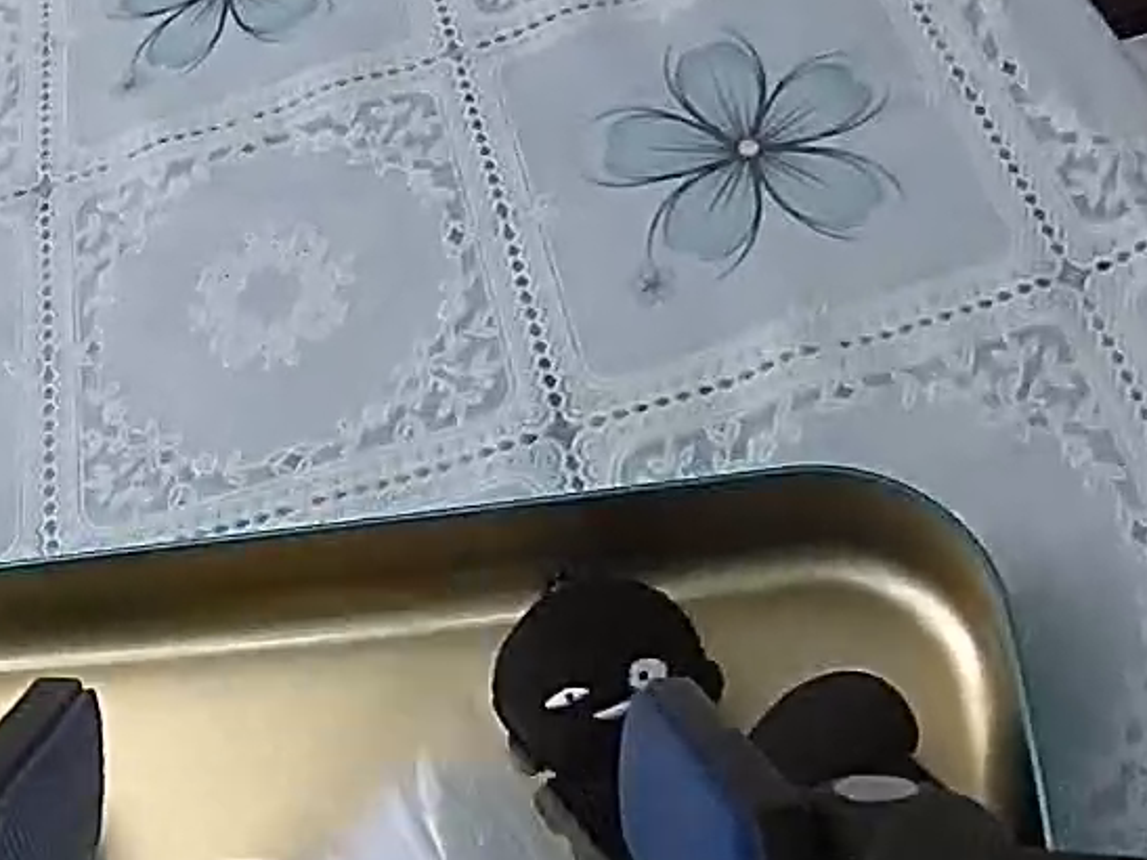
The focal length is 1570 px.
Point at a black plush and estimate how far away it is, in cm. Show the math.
Position in the image: (596, 634)
Endpoints: (554, 789), (648, 586)
Size in pixels = √((648 − 554)² + (789 − 586)²) = 224 px
Physical size ≈ 4.3 cm
Depth = focal length × physical size / size in pixels = 1570 × 4.3 / 224 = 30.1 cm
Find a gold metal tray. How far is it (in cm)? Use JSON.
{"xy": [269, 682], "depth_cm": 34.1}
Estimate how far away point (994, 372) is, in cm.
33.6
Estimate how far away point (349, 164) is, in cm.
43.2
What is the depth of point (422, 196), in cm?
41.7
